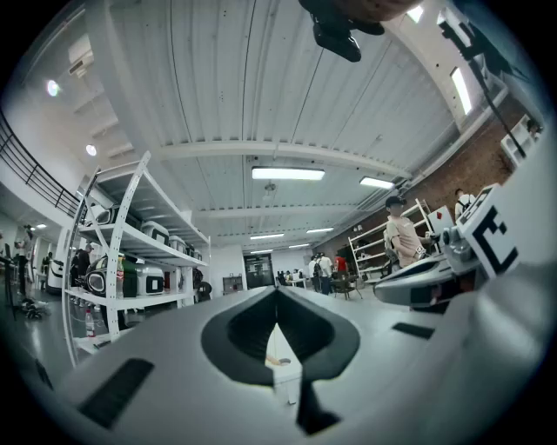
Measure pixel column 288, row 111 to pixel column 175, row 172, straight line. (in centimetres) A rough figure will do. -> The real-world distance between pixel column 288, row 111 and pixel column 175, row 172 is approximately 202 centimetres.
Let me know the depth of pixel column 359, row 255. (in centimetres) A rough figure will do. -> The camera is separated from pixel column 359, row 255 by 470 centimetres.
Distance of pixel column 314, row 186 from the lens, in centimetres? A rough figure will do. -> Pixel column 314, row 186 appears at a camera distance of 300 centimetres.
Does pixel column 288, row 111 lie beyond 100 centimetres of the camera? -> Yes
